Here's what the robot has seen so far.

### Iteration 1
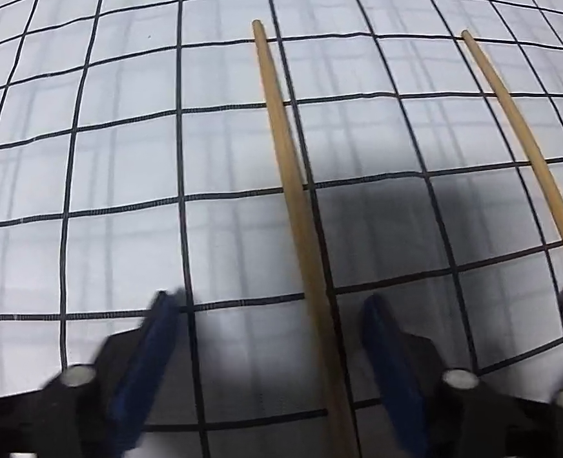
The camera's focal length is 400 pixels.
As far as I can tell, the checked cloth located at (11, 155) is 14.5 cm from the camera.
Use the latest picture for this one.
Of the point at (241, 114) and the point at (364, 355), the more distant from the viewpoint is the point at (241, 114).

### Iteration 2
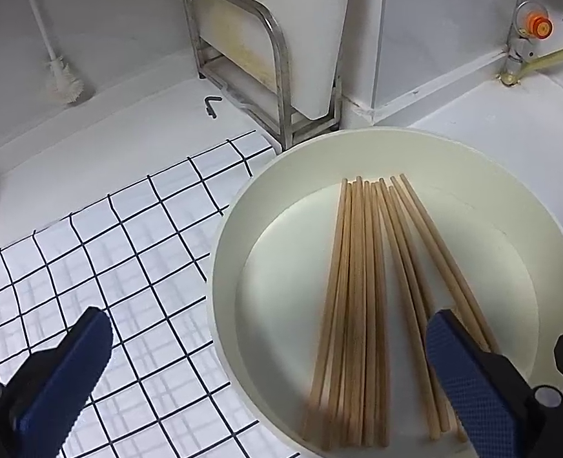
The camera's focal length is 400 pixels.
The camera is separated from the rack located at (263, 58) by 38.6 cm.
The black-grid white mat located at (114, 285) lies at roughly 35.5 cm from the camera.
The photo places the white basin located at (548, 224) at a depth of 28.4 cm.
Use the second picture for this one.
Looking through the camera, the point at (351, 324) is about 29.9 cm away.
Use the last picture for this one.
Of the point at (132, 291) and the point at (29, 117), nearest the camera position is the point at (132, 291).
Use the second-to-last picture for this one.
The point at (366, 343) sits 11.9 cm from the camera.
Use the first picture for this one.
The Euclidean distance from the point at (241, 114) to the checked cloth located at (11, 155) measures 10.7 cm.
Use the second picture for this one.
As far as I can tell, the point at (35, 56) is 38.8 cm from the camera.
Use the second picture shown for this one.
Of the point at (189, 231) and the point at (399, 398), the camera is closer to the point at (399, 398).
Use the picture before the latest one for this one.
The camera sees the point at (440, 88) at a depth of 16.6 cm.
